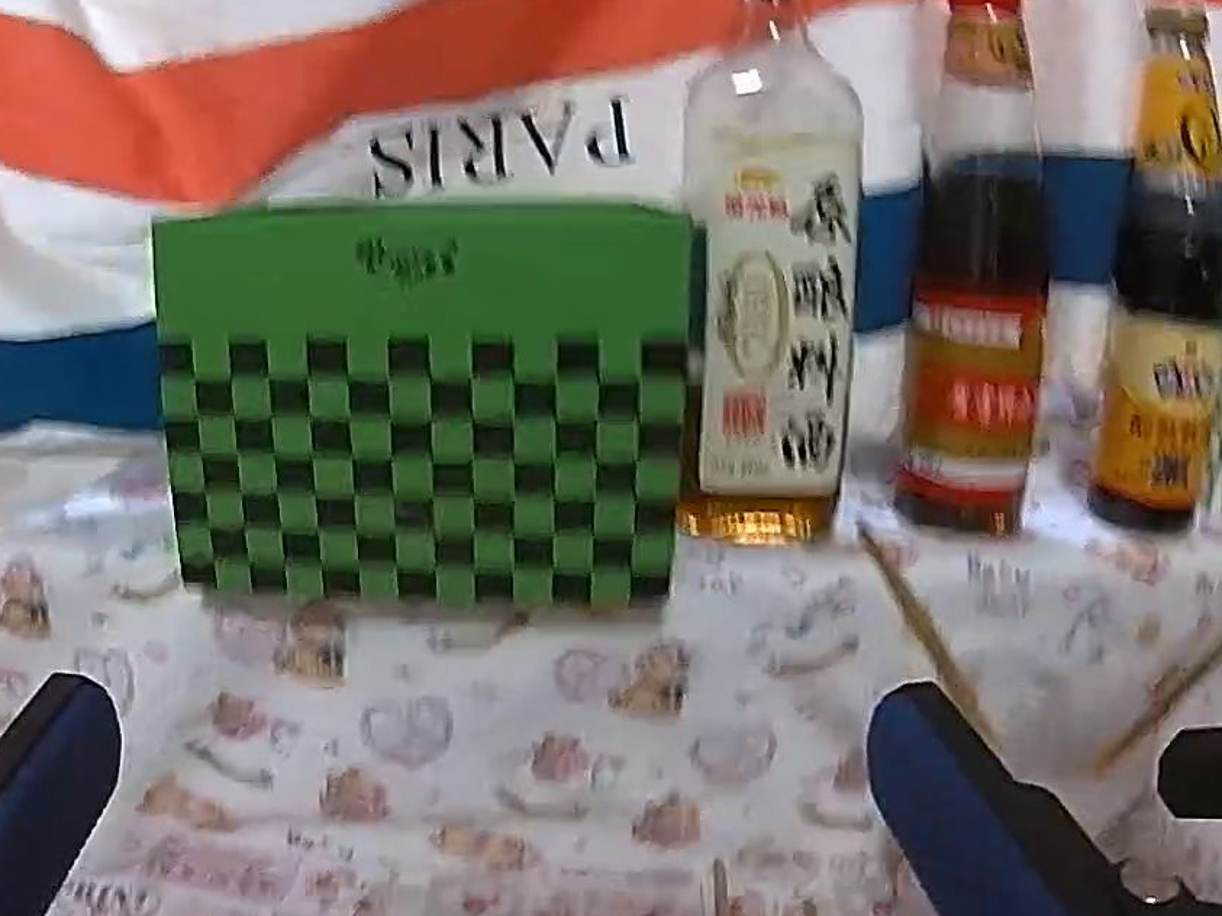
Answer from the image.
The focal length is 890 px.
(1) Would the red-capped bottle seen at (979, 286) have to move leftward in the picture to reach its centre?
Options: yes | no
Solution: yes
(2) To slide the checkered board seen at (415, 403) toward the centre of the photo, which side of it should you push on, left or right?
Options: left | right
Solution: left
